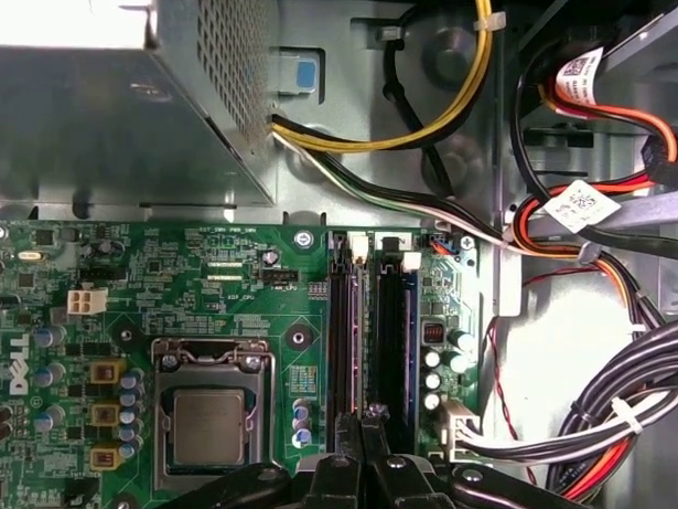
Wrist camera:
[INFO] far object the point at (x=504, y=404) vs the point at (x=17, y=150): the point at (x=504, y=404)
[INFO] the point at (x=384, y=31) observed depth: 204 millimetres
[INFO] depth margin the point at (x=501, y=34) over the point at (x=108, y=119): 130 millimetres
